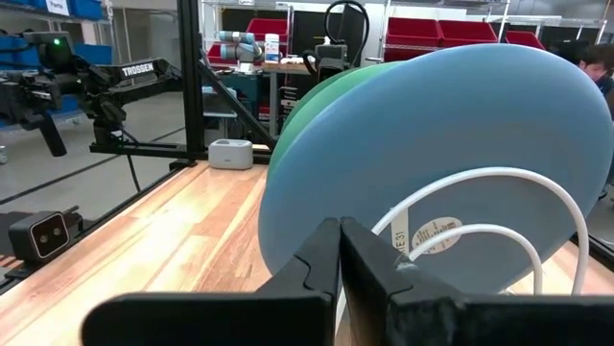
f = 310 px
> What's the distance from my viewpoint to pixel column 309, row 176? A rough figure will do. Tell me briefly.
It's 154 mm away.
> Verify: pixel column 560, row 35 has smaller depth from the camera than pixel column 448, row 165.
no
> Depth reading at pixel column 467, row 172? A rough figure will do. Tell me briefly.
Looks like 154 mm.
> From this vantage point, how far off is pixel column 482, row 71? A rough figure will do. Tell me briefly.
Depth: 142 mm.
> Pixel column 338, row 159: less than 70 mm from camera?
no
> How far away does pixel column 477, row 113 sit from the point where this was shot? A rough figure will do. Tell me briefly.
Estimated at 146 mm.
